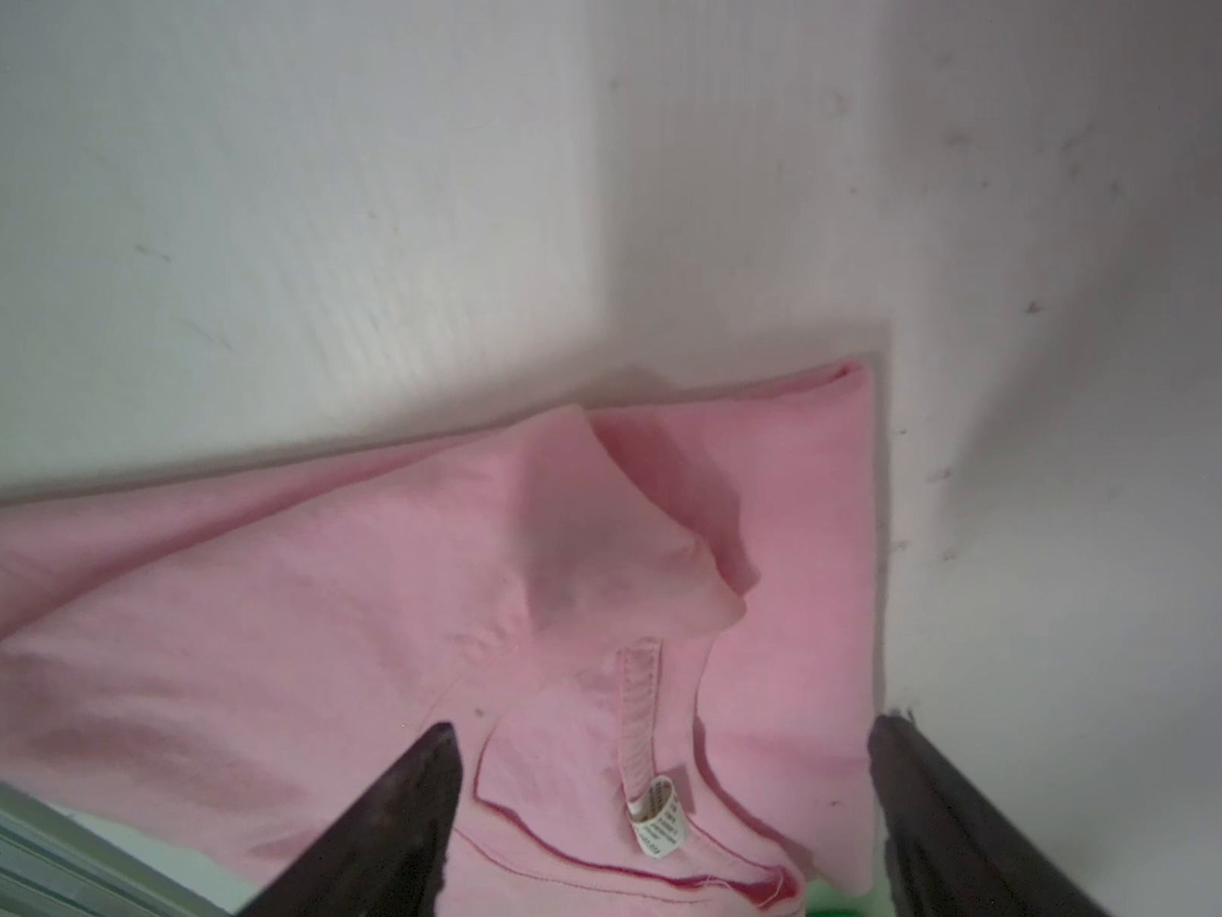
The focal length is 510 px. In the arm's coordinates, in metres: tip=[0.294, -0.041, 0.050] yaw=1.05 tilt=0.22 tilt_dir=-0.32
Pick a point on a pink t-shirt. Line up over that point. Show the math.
Pink t-shirt: pixel (598, 587)
Where the gripper would land: (669, 619)
Gap right in the picture: about -0.015 m
Gap up in the picture: about 0.010 m
Picture right, in the arm's axes = (cos(yaw), sin(yaw)) = (cos(1.05), sin(1.05)) = (0.498, 0.867)
Picture up, in the arm's axes = (-sin(yaw), cos(yaw)) = (-0.867, 0.498)
Move = gap right * picture right + gap up * picture up = -0.015 * (0.498, 0.867) + 0.010 * (-0.867, 0.498) = (-0.016, -0.008) m
Target = tip + move = (0.294, -0.041) + (-0.016, -0.008) = (0.278, -0.049) m
Distance to move = sqrt((-0.016)^2 + (-0.008)^2) = 0.018 m
Already lined up (within 0.02 m)? 0.018 < 0.02, so yes
